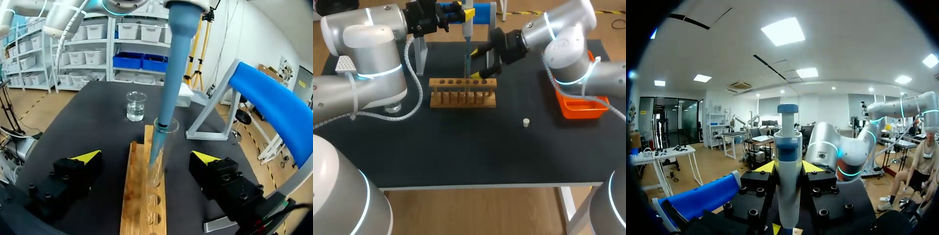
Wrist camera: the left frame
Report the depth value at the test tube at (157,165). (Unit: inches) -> 5.2 in.
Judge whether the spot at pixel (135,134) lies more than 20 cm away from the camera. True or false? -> True.
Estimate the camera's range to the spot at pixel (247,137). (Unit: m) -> 1.654 m.
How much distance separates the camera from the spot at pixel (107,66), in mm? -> 1643 mm.
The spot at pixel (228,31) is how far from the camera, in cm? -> 171.0 cm.
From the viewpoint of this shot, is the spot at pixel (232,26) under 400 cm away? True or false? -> True.
